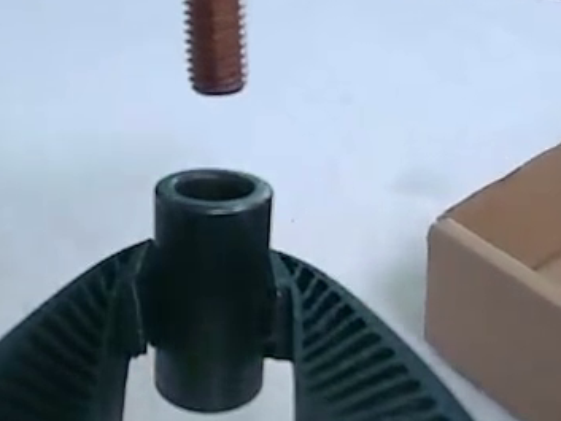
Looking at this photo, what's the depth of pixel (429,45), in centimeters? It's roughly 34.0 centimeters from the lens.
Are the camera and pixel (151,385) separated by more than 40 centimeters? no
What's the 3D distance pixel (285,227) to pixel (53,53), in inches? Close to 8.0 inches.
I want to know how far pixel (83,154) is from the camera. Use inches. Somewhere near 11.4 inches.
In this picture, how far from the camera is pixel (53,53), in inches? Around 14.8 inches.
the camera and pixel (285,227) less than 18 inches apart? yes
